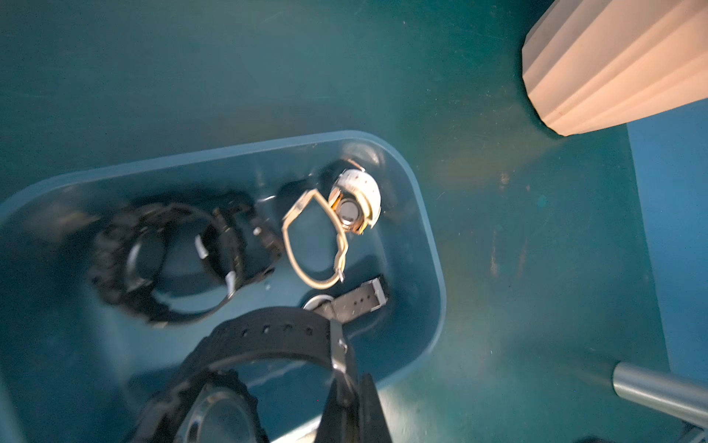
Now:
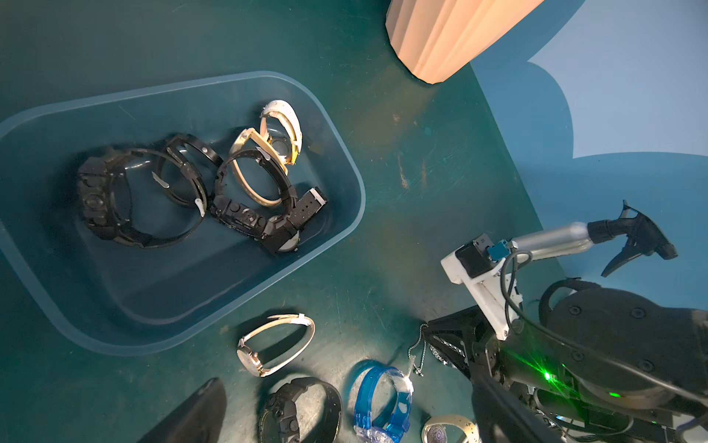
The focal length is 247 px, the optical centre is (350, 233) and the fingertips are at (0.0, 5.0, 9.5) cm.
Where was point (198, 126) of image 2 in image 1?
[258, 182]
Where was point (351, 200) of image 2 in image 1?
[425, 308]
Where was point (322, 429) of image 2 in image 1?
out of view
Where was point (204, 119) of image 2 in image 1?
[267, 174]
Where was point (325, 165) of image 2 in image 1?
[400, 243]
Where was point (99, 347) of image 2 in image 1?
out of view
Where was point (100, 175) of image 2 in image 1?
[126, 229]
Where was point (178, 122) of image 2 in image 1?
[234, 179]
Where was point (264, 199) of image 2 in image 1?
[310, 278]
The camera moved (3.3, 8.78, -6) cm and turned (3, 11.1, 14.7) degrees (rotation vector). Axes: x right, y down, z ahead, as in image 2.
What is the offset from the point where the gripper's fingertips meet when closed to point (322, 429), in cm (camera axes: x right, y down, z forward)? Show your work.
Match in image 1: out of view, so can't triangulate
Depth by eye ≈ 24.4 cm
Right of the camera ≈ -2.8 cm
Down from the camera ≈ 18.0 cm
From the fingertips = (right, down, depth) − fingertips = (-2.8, 18.0, 24.4) − (0.0, 5.0, 9.5) = (-2.8, 13.0, 14.9) cm
Between the fingers? no
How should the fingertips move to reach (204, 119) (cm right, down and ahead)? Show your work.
Match in image 1: (267, 174)
Lens distortion: small
Corrected for the turn = (267, 174) rotated by (-3, -11.1, -14.7) degrees = (199, 214)
Parallax in y = 214 − 119 = 95 px
Pixels from centre = 214 − 233 = -19 px
Depth = (focal length × move down − pixels from centre × move ahead) ÷ parallax = (247 × 8.78 − (-19) × (-6)) ÷ 95 = (2168.66 − 114) ÷ 95 = 2054.66 ÷ 95 = 21.6 cm
Right of the camera ≈ -12.7 cm
Down from the camera ≈ -9.4 cm
From the fingertips = (right, down, depth) − fingertips = (-12.7, -9.4, 21.6) − (0.0, 5.0, 9.5) = (-12.7, -14.4, 12.1) cm
Between the fingers? no
